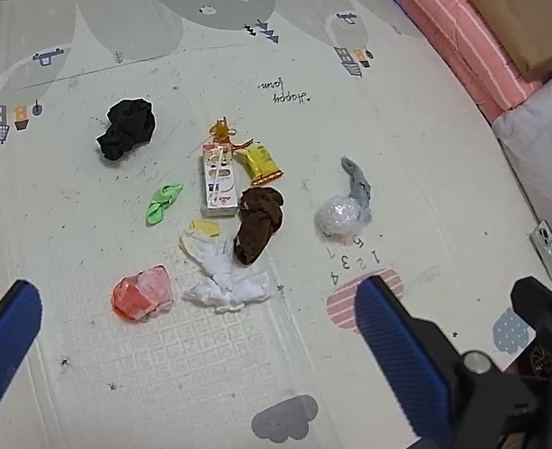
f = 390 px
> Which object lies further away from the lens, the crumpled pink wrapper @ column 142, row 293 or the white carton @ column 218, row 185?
white carton
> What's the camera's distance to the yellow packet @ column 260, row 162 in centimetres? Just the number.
68
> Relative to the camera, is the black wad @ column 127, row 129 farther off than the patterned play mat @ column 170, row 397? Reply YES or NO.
YES
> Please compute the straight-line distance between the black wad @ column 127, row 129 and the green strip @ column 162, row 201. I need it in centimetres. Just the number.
14
